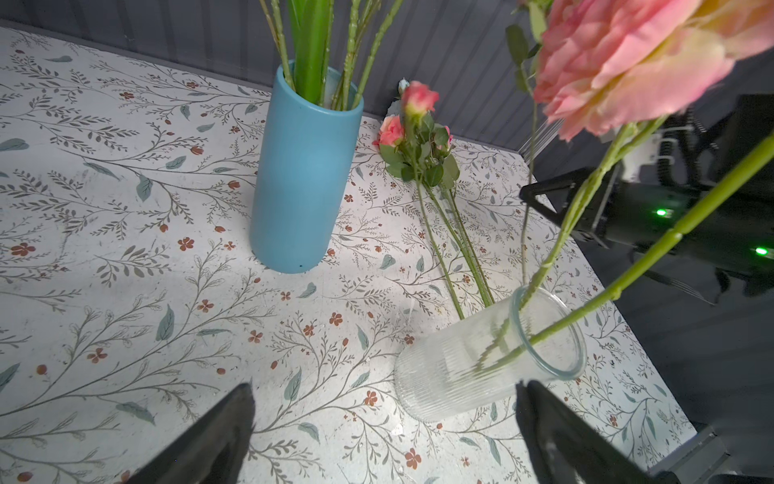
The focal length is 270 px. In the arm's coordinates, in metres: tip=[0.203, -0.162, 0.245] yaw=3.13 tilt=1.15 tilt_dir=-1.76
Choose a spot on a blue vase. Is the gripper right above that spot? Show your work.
Blue vase: pixel (310, 135)
Spot straight below the gripper: (294, 441)
Error right in the picture ≈ -0.048 m, ignoring height (the point only appears right of the landing spot because of the viewpoint)
Error up in the picture ≈ 0.174 m
Picture right, in the arm's axes = (cos(yaw), sin(yaw)) = (cos(3.13), sin(3.13)) = (-1.000, 0.012)
Picture up, in the arm's axes = (-sin(yaw), cos(yaw)) = (-0.012, -1.000)
Move = error right * picture right + error up * picture up = -0.048 * (-1.000, 0.012) + 0.174 * (-0.012, -1.000) = (0.046, -0.175) m
New position = tip + move = (0.203, -0.162) + (0.046, -0.175) = (0.249, -0.337) m
Length of the move = sqrt(0.046^2 + (-0.175)^2) = 0.181 m
Lined up (within 0.02 m)? 0.181 >= 0.02, so no
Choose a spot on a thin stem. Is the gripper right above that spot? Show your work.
Thin stem: pixel (283, 54)
Spot straight below the gripper: (294, 441)
Error right in the picture ≈ -0.078 m
Error up in the picture ≈ 0.209 m
Picture right, in the arm's axes = (cos(yaw), sin(yaw)) = (cos(3.13), sin(3.13)) = (-1.000, 0.012)
Picture up, in the arm's axes = (-sin(yaw), cos(yaw)) = (-0.012, -1.000)
Move = error right * picture right + error up * picture up = -0.078 * (-1.000, 0.012) + 0.209 * (-0.012, -1.000) = (0.075, -0.210) m
New position = tip + move = (0.203, -0.162) + (0.075, -0.210) = (0.278, -0.372) m
Length of the move = sqrt(0.075^2 + (-0.210)^2) = 0.223 m
Lined up (within 0.02 m)? 0.223 >= 0.02, so no
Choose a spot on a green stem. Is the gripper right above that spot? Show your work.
Green stem: pixel (608, 295)
Spot straight below the gripper: (294, 441)
Error right in the picture ≈ 0.114 m
Error up in the picture ≈ 0.047 m
Picture right, in the arm's axes = (cos(yaw), sin(yaw)) = (cos(3.13), sin(3.13)) = (-1.000, 0.012)
Picture up, in the arm's axes = (-sin(yaw), cos(yaw)) = (-0.012, -1.000)
Move = error right * picture right + error up * picture up = 0.114 * (-1.000, 0.012) + 0.047 * (-0.012, -1.000) = (-0.115, -0.046) m
New position = tip + move = (0.203, -0.162) + (-0.115, -0.046) = (0.088, -0.208) m
Length of the move = sqrt((-0.115)^2 + (-0.046)^2) = 0.124 m
Lined up (within 0.02 m)? 0.124 >= 0.02, so no
